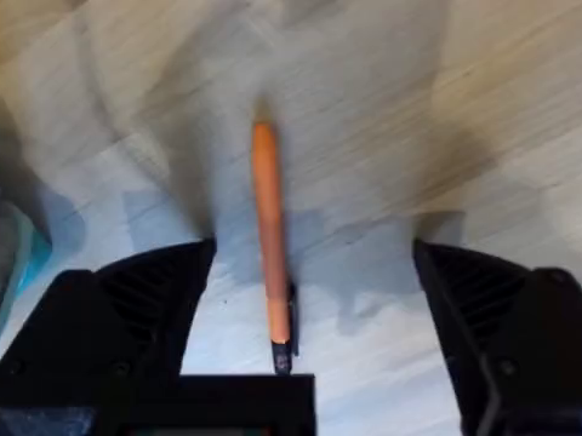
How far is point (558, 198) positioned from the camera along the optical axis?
7.65 inches

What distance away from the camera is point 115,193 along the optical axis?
0.199 m

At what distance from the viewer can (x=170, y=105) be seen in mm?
179

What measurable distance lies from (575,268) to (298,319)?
0.140 m

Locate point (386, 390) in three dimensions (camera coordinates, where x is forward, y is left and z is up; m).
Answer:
(0.257, -0.055, -0.100)

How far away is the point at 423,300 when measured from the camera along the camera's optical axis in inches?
8.83

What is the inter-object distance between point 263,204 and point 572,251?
15.0 centimetres

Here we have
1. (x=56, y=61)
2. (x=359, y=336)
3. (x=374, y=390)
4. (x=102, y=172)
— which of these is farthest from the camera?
(x=374, y=390)

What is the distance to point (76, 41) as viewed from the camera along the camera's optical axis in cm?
16.9

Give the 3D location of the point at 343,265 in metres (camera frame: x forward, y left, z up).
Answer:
(0.215, -0.026, -0.023)

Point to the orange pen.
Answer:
(268, 248)

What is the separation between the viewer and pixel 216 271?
0.717 ft

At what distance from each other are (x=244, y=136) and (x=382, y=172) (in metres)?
0.061

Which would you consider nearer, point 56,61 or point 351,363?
point 56,61

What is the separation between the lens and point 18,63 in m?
0.173

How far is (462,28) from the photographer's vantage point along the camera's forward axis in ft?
0.531

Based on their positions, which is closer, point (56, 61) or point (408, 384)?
point (56, 61)
